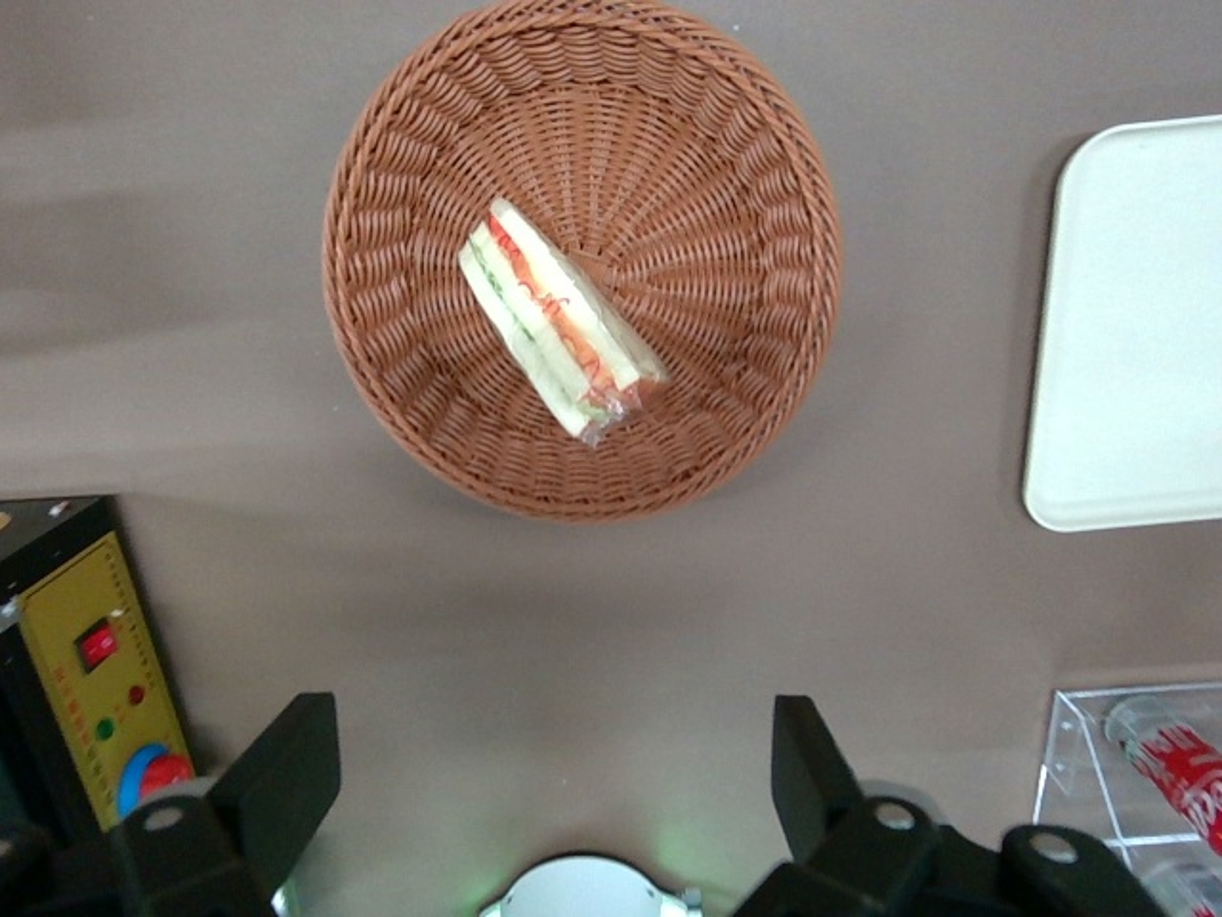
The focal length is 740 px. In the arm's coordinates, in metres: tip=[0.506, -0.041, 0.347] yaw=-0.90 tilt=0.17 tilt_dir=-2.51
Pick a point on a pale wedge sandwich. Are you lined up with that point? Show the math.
Pale wedge sandwich: at (560, 325)
Where the gripper would land: (591, 429)
Error right in the image: about -0.016 m
Error up in the image: about 0.047 m
Image right, in the arm's axes = (cos(yaw), sin(yaw)) = (cos(-0.90), sin(-0.90)) = (0.622, -0.783)
Image up, in the arm's axes = (-sin(yaw), cos(yaw)) = (0.783, 0.622)
Move = error right * image right + error up * image up = -0.016 * (0.622, -0.783) + 0.047 * (0.783, 0.622) = (0.027, 0.042) m
Goal = tip + move = (0.506, -0.041) + (0.027, 0.042) = (0.533, 0.001) m
Length of the move = sqrt(0.027^2 + 0.042^2) = 0.050 m
Lined up (within 0.02 m)? 0.050 >= 0.02, so no
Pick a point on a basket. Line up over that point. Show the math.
Basket: at (766, 289)
Where the gripper would land: (591, 429)
Error right in the image: about 0.105 m
Error up in the image: about 0.056 m
Image right, in the arm's axes = (cos(yaw), sin(yaw)) = (cos(-0.90), sin(-0.90)) = (0.622, -0.783)
Image up, in the arm's axes = (-sin(yaw), cos(yaw)) = (0.783, 0.622)
Move = error right * image right + error up * image up = 0.105 * (0.622, -0.783) + 0.056 * (0.783, 0.622) = (0.109, -0.047) m
Goal = tip + move = (0.506, -0.041) + (0.109, -0.047) = (0.615, -0.088) m
Length of the move = sqrt(0.109^2 + (-0.047)^2) = 0.119 m
Lined up before the move (within 0.02 m)? 0.119 >= 0.02, so no
